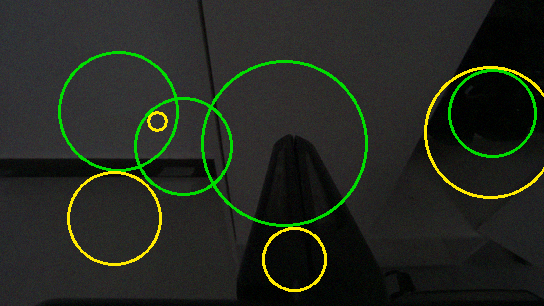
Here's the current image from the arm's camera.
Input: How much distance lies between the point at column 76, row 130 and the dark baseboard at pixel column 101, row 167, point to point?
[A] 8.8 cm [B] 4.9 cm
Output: [A] 8.8 cm
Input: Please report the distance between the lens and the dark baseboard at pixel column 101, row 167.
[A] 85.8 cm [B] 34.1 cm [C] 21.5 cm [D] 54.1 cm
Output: [D] 54.1 cm
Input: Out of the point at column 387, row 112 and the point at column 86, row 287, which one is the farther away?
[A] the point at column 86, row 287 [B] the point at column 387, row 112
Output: [A] the point at column 86, row 287
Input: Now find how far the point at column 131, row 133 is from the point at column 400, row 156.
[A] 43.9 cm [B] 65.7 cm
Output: [A] 43.9 cm
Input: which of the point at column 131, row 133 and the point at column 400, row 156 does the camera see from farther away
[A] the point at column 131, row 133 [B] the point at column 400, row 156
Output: [A] the point at column 131, row 133
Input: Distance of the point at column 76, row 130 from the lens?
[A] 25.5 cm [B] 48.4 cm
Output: [B] 48.4 cm
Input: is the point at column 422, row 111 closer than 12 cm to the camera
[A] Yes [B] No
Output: [B] No
